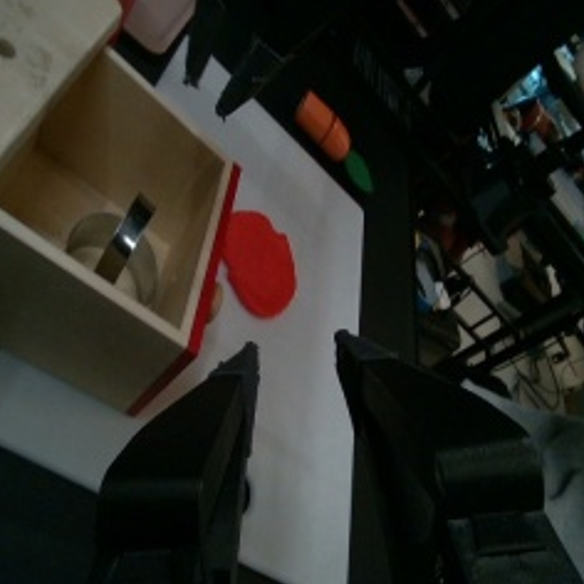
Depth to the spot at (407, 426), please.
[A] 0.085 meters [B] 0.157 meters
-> [A]
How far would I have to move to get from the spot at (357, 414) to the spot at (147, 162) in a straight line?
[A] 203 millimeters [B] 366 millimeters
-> [A]
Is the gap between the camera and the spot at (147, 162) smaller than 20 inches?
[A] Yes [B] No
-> [A]
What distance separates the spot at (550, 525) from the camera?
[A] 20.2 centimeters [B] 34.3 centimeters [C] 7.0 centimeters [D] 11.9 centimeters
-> [C]
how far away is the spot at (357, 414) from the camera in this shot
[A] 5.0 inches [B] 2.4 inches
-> [A]
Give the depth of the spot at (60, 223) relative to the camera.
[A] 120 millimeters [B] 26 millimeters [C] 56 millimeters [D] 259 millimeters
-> [D]
